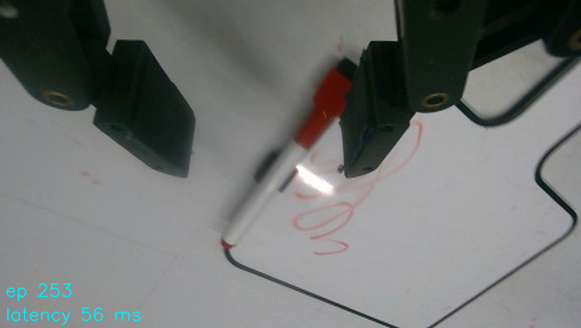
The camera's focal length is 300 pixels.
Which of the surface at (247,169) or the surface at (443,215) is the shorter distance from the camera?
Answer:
The surface at (247,169)
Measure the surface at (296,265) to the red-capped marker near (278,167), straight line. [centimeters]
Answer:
8.3 centimetres
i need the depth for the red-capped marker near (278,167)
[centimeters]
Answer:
15.7 centimetres
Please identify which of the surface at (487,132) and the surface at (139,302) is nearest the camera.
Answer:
The surface at (487,132)
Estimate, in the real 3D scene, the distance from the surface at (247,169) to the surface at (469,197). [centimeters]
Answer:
14.0 centimetres
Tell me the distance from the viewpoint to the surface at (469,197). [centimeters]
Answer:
18.8 centimetres
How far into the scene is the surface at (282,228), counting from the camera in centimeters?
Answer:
18.5 centimetres
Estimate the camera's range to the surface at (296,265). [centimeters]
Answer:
20.4 centimetres
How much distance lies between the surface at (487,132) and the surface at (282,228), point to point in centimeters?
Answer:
13.0 centimetres
